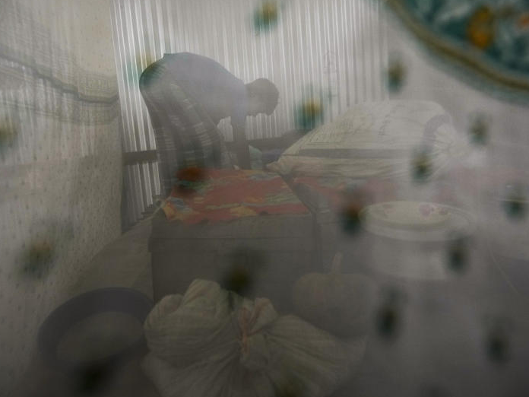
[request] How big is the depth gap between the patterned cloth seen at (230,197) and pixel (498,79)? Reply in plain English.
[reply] Looks like 1 ft.
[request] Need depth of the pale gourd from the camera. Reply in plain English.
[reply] The depth is 4 ft.
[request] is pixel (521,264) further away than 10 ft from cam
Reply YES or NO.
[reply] NO
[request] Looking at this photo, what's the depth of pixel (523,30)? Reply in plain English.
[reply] Approximately 4 ft.
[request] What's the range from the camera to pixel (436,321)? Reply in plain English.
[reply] Close to 4 ft.
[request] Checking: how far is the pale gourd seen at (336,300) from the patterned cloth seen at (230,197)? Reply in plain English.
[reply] Around 2 ft.
